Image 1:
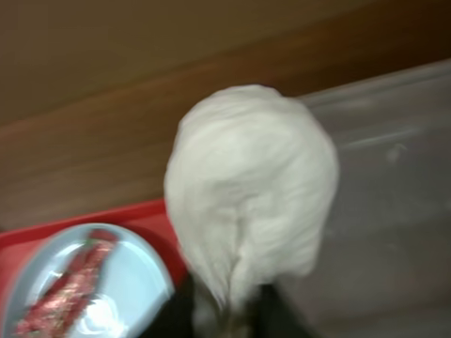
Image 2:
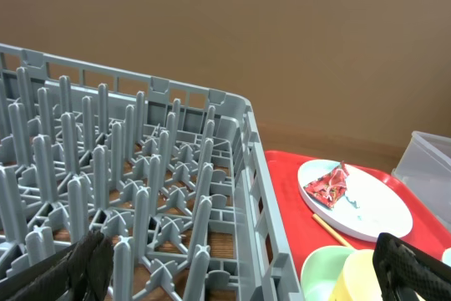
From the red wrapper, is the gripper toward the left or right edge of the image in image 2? left
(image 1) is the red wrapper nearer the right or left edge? left
